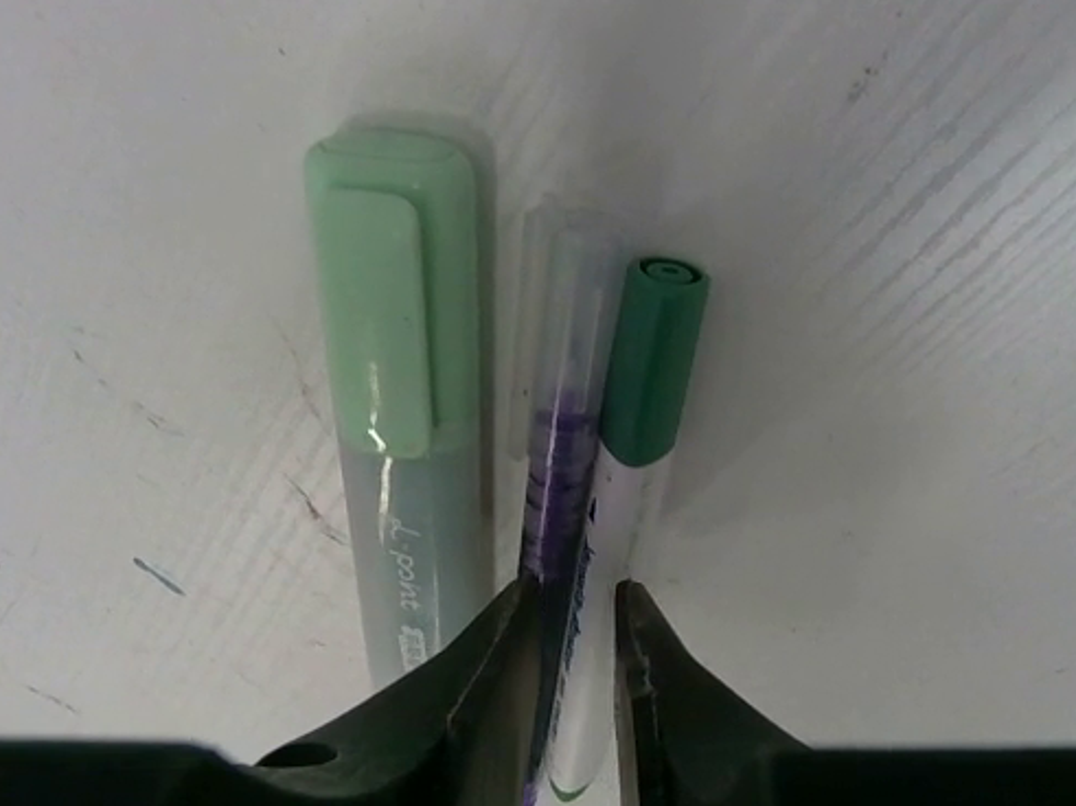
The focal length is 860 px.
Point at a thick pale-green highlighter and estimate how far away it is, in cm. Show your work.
Position in the image: (397, 550)
Opposite edges: (335, 412), (487, 394)
Size in pixels = √((487 - 335)² + (412 - 394)²) = 153 px
True size ≈ 2.4 cm
Depth = focal length × true size / size in pixels = 860 × 2.4 / 153 = 13.5 cm
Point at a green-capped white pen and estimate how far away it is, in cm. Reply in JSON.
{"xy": [592, 572], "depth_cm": 15.2}
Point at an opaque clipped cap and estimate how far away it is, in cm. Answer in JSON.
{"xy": [384, 298], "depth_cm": 11.9}
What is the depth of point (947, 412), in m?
0.14
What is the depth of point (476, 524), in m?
0.15
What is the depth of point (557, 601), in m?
0.15
